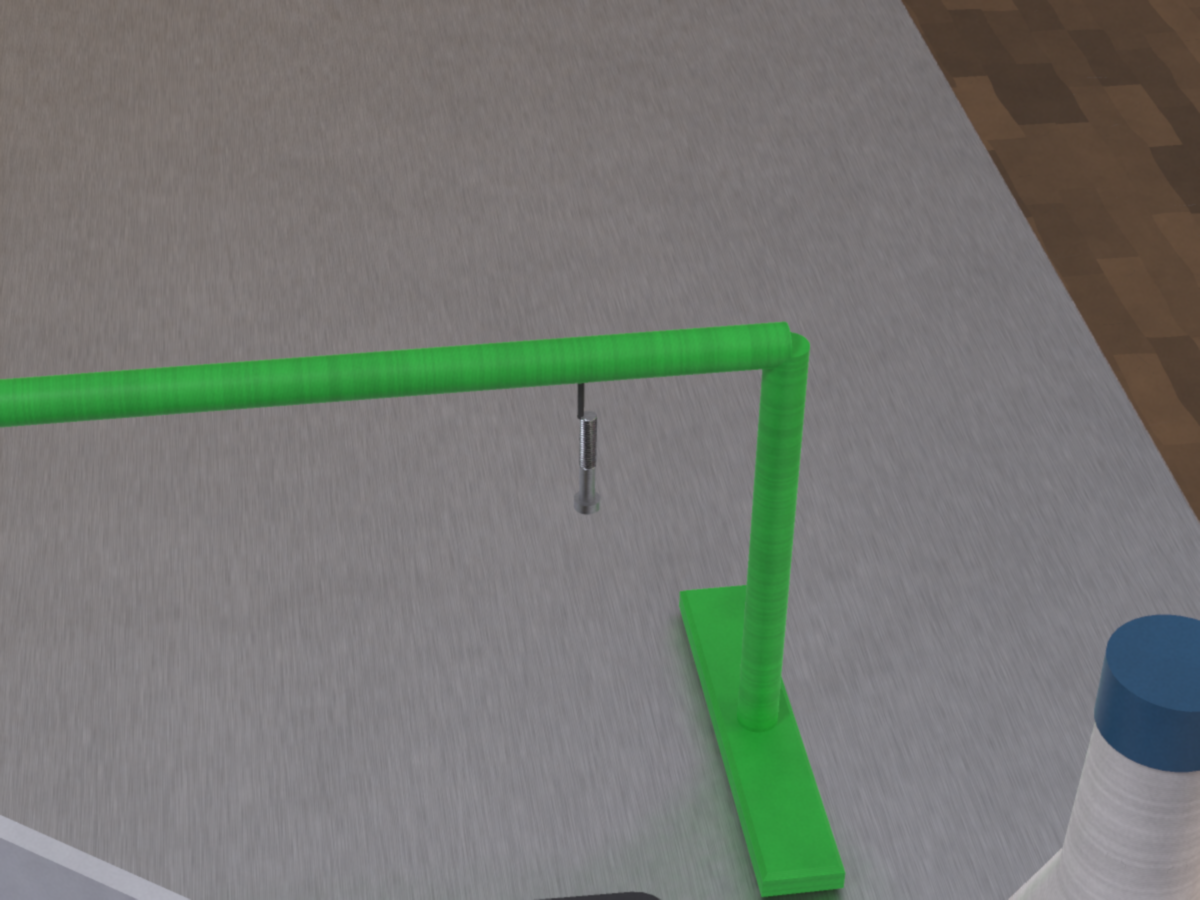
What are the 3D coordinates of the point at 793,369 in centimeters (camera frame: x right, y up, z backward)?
(6.5, 2.7, -77.5)

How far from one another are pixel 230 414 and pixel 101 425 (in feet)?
0.190

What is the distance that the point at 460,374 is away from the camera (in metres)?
0.755

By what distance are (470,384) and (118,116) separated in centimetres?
58.6

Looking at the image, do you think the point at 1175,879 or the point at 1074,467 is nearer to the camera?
the point at 1175,879

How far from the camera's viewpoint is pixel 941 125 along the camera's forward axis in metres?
1.283

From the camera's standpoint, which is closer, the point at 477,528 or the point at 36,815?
the point at 36,815

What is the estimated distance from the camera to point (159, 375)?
743mm

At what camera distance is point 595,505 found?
0.800 metres

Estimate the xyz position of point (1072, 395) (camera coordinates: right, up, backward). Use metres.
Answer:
(0.220, 0.025, -1.077)

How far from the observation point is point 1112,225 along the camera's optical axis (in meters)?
2.973

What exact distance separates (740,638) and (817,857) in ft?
0.391

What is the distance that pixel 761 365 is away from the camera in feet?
2.534

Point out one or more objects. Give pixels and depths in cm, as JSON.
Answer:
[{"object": "bolt", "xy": [587, 466], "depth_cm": 79.1}]

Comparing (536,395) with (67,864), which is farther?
(536,395)

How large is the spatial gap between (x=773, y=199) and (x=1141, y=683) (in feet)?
2.511

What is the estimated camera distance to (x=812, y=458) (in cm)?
103.4

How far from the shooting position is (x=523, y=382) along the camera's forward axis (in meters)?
0.761
